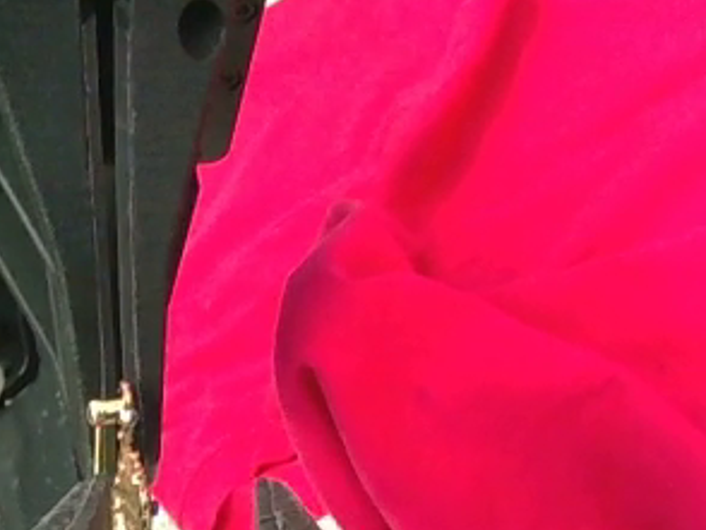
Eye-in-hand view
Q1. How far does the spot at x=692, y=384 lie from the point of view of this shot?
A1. 281mm

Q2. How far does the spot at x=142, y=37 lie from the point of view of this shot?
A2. 146mm

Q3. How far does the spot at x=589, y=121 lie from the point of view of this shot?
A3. 355mm

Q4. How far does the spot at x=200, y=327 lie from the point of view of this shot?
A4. 424mm

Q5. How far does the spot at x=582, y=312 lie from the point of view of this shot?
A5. 309mm

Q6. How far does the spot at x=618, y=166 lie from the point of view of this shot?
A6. 338mm

